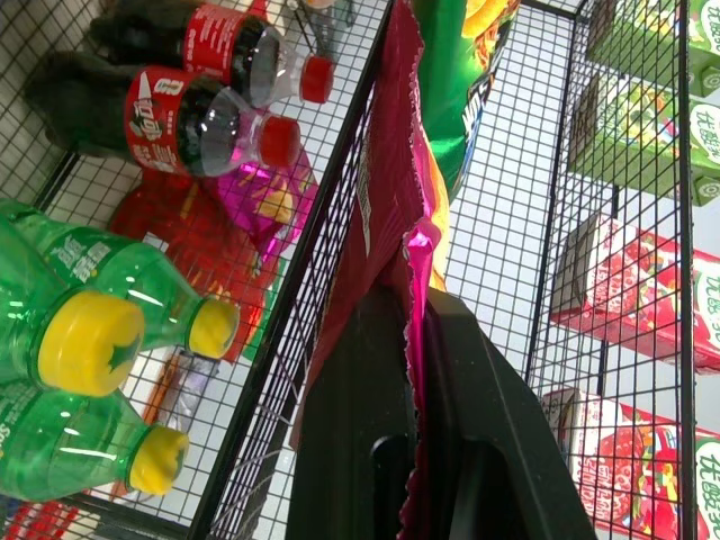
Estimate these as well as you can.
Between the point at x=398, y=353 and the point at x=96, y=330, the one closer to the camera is the point at x=398, y=353.
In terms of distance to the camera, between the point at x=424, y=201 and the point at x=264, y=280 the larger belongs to the point at x=264, y=280.
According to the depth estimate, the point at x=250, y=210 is 18.5 inches from the camera.
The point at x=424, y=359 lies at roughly 2.8 inches from the camera.
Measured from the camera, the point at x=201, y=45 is 11.1 inches away.
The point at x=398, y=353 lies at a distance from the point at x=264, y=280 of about 18.4 inches.
